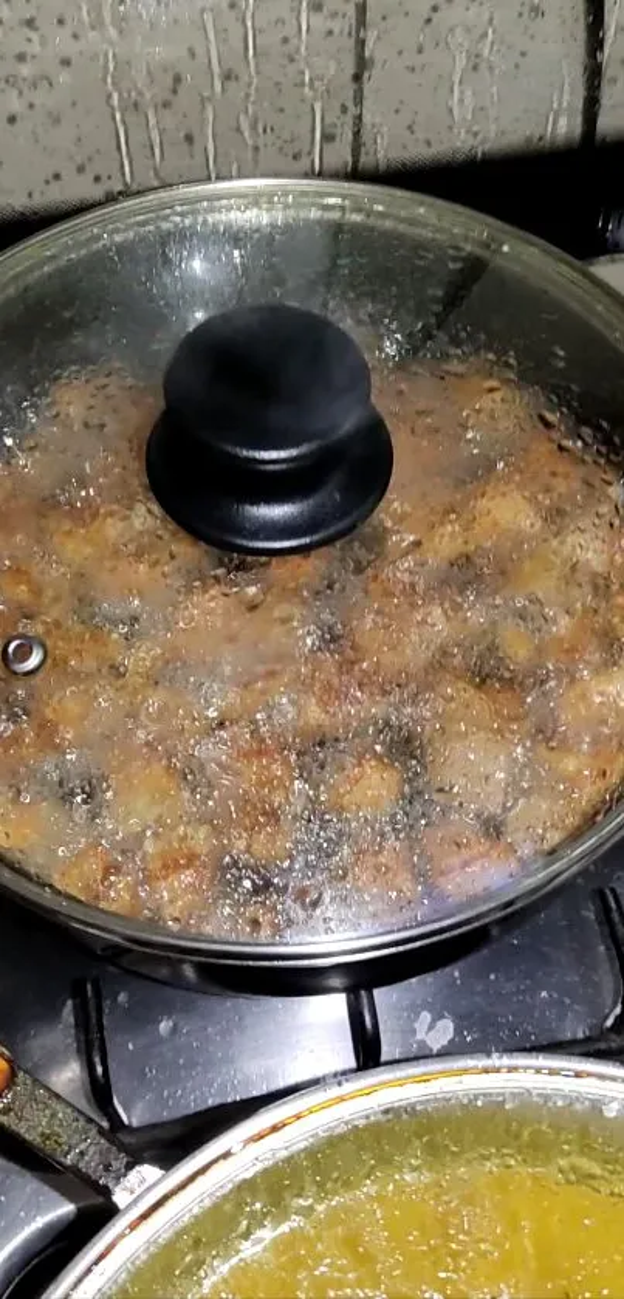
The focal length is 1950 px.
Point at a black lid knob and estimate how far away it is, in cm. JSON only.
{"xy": [268, 432], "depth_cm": 57.5}
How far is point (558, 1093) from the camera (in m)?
0.552
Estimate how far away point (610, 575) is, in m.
0.615
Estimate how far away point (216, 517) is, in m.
0.596
